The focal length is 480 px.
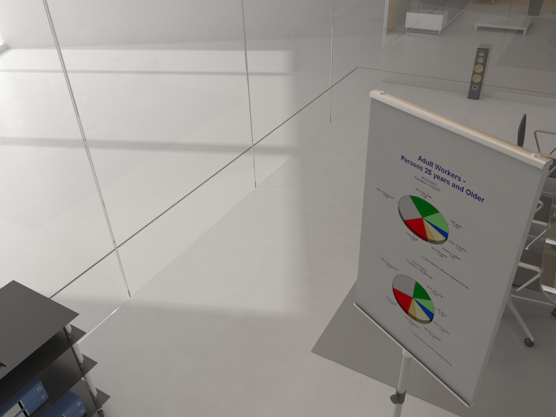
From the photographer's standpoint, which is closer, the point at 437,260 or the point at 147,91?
the point at 437,260

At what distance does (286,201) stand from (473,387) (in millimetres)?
3315

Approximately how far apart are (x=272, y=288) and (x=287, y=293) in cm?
13

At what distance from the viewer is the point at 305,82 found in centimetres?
556

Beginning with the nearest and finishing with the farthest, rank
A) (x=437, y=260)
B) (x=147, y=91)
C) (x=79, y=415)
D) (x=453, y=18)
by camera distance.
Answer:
(x=437, y=260) → (x=79, y=415) → (x=147, y=91) → (x=453, y=18)

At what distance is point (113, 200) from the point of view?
3.43 m

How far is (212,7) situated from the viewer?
12.5 ft

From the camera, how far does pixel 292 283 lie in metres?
3.94

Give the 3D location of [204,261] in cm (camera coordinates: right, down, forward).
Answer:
(-64, 47, 421)

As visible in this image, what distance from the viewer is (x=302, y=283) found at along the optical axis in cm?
394

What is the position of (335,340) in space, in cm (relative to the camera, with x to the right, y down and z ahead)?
(41, 94, 343)

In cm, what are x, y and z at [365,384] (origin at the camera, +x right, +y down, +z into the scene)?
(57, 114, 313)

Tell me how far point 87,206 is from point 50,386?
3.80 ft

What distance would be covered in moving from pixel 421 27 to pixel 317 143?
266cm

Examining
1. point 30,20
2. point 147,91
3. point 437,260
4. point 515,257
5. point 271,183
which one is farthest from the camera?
point 271,183

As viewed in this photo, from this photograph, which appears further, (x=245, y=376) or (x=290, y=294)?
(x=290, y=294)

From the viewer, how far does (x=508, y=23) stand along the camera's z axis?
647cm

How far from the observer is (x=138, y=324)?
3.63 meters

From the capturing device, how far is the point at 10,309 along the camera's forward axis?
2.61 meters

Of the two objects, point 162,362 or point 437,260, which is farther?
point 162,362

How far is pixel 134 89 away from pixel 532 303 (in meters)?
3.26

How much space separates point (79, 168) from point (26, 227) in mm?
491

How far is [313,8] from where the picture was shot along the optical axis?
5275mm
